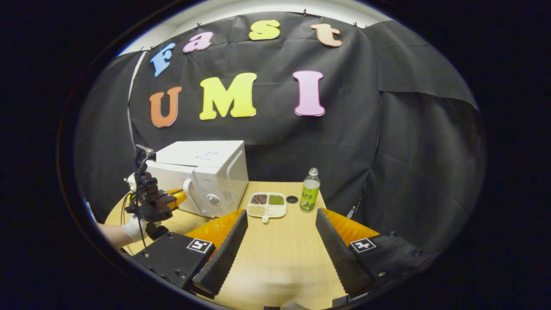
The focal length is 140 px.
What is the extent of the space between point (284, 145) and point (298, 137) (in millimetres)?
93

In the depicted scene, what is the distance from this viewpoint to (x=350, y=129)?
0.705m

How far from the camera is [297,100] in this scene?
689 millimetres

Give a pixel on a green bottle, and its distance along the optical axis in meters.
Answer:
(309, 191), 0.476 meters

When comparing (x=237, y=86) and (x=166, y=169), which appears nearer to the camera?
(x=166, y=169)

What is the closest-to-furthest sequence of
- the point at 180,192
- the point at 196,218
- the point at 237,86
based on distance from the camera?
the point at 180,192, the point at 196,218, the point at 237,86

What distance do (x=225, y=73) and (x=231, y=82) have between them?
0.269ft

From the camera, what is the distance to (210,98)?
700mm

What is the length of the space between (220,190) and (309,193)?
0.307 meters

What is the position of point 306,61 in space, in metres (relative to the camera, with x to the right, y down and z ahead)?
(0.168, -0.635, 0.597)

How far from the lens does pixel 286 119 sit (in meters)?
0.730

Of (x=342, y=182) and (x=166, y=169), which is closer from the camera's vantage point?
(x=166, y=169)

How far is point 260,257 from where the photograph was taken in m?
0.319

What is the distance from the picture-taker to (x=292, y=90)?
2.211 ft

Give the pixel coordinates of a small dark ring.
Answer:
(292, 199)

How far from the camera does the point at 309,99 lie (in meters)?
0.677

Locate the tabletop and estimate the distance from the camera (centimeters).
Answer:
[275,254], 33.4 centimeters

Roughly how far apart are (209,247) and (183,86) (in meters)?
1.017

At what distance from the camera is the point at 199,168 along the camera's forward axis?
38.5cm

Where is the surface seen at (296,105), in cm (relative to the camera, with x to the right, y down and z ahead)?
(10.5, -32.7, 70.0)
